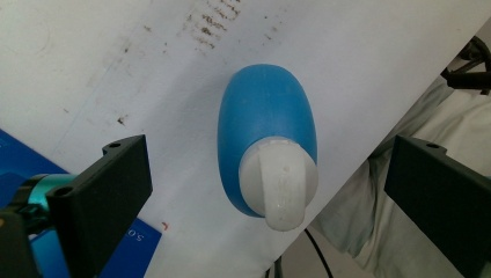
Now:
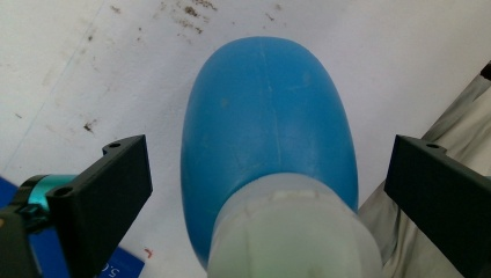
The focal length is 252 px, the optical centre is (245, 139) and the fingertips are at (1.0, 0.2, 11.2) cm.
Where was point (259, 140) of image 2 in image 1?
[263, 120]
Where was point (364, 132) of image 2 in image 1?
[342, 129]
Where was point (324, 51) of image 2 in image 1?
[311, 64]
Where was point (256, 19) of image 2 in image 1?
[257, 38]
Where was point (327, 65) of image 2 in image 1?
[312, 75]
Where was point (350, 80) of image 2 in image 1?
[330, 87]
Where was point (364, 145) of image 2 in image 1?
[342, 138]
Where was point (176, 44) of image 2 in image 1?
[194, 56]
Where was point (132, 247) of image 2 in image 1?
[151, 220]
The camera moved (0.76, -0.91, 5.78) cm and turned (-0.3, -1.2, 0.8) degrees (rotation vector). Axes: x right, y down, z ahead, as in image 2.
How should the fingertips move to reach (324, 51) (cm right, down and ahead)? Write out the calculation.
In image 1: (311, 64)
Lens distortion: small
With the camera's turn undone = (311, 64) rotated by (0.3, 1.2, -0.8) degrees = (316, 61)
Parallax in y = 61 - 51 = 10 px
Pixels from centre = 61 - 139 = -78 px
Depth = (focal length * move down - pixels from centre * move ahead) / parallax = (252 * (-0.91) - (-78) * 5.78) / 10 = (-229.32 - (-450.84)) / 10 = 221.52 / 10 = 22.2 cm
Right of the camera = (x - centre x) * depth / focal length = (324 - 245) * 22.2 / 252 = 7.0 cm
Down from the camera = (y - centre y) * depth / focal length = (51 - 139) * 22.2 / 252 = -7.8 cm
From the fingertips = (right, down, depth) - fingertips = (7.0, -7.8, 22.2) - (1.0, 0.2, 11.2) = (6.0, -8.0, 11.0) cm
Between the fingers? no
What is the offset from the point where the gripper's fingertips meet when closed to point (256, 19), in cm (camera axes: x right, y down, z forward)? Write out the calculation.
In image 1: (257, 38)
Lens distortion: small
With the camera's turn undone = (257, 38) rotated by (0.3, 1.2, -0.8) degrees = (261, 36)
Parallax in y = 36 - 19 = 17 px
Pixels from centre = 36 - 139 = -103 px
Depth = (focal length * move down - pixels from centre * move ahead) / parallax = (252 * (-0.91) - (-103) * 5.78) / 17 = (-229.32 - (-595.34)) / 17 = 366.02 / 17 = 21.5 cm
Right of the camera = (x - centre x) * depth / focal length = (256 - 245) * 21.5 / 252 = 0.9 cm
Down from the camera = (y - centre y) * depth / focal length = (19 - 139) * 21.5 / 252 = -10.2 cm
From the fingertips = (right, down, depth) - fingertips = (0.9, -10.2, 21.5) - (1.0, 0.2, 11.2) = (-0.1, -10.4, 10.3) cm
Between the fingers? no
